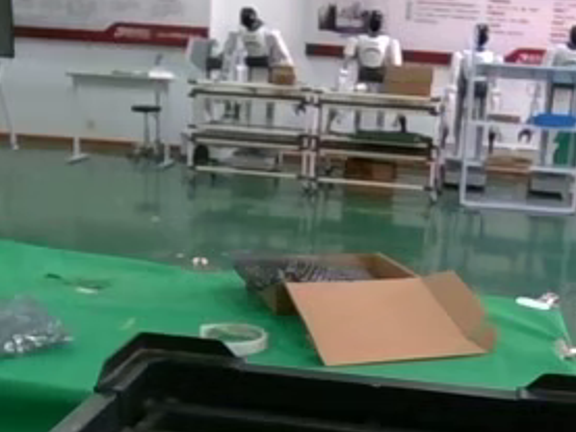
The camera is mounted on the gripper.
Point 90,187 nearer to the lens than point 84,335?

no

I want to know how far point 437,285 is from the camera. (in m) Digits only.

1.27

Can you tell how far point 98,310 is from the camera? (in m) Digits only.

1.22

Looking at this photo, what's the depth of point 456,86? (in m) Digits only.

6.39

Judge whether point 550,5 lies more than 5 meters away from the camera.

yes

